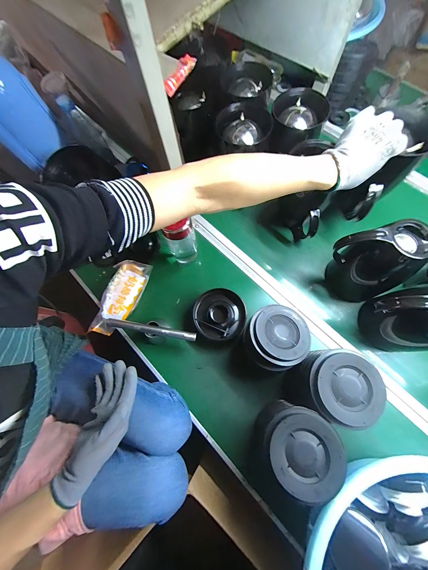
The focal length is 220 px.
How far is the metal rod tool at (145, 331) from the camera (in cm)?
47.6
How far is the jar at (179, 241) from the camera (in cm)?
50.3
